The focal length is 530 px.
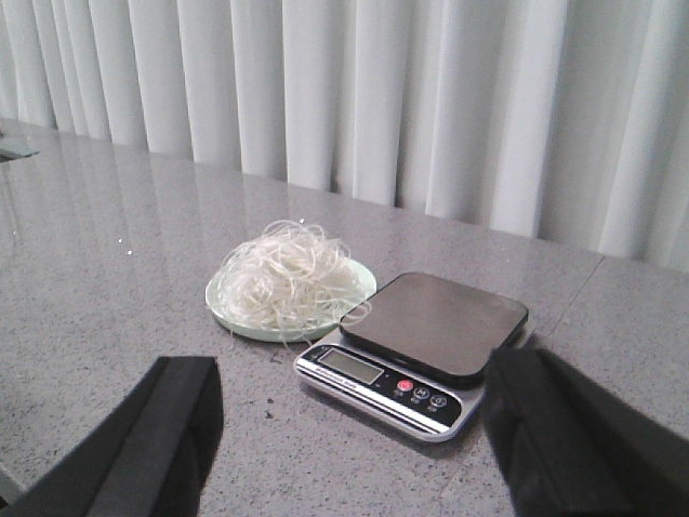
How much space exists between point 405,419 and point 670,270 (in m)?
0.471

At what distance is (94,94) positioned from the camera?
4.177 ft

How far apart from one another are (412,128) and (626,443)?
825 millimetres

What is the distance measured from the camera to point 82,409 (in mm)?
433

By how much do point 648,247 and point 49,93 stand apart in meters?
1.428

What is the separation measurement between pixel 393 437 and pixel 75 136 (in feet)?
4.338

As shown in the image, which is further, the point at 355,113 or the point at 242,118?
the point at 242,118

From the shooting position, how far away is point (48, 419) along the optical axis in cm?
42.3

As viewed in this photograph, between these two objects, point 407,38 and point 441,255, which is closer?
point 441,255

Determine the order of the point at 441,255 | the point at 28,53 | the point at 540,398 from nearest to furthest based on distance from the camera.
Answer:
the point at 540,398 < the point at 441,255 < the point at 28,53

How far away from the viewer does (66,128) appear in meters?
1.415

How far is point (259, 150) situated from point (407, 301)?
63.4cm

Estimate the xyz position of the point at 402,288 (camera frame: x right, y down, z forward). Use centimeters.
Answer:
(6.0, 3.1, 54.8)

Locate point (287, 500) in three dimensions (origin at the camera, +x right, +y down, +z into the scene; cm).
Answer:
(-3.8, 15.8, 35.5)

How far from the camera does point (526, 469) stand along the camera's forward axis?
0.279 feet

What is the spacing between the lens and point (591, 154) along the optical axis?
0.727 m

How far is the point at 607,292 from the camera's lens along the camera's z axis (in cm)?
62.6

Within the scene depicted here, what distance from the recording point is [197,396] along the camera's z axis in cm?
9.4

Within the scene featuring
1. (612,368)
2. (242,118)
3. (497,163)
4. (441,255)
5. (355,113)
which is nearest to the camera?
(612,368)

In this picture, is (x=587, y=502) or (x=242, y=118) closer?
(x=587, y=502)

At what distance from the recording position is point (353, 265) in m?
0.648

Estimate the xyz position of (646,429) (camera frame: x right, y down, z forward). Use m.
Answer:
(0.044, 0.025, 0.079)

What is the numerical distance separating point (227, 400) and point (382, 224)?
447 millimetres
